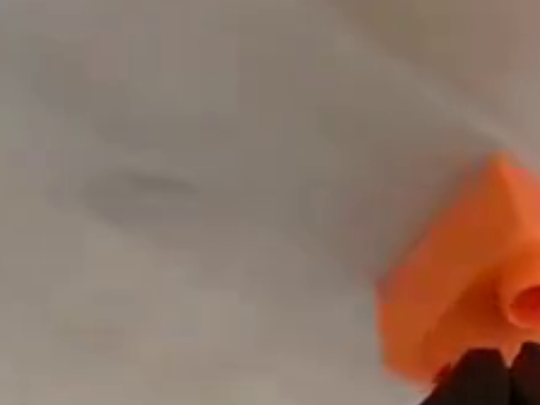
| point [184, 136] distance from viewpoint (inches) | 4.4 |
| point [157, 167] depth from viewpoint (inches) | 4.6 |
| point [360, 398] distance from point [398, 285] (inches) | 1.1 |
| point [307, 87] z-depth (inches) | 4.3 |
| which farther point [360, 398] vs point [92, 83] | point [360, 398] |
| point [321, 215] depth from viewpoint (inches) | 4.7 |
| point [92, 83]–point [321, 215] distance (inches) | 1.4 |
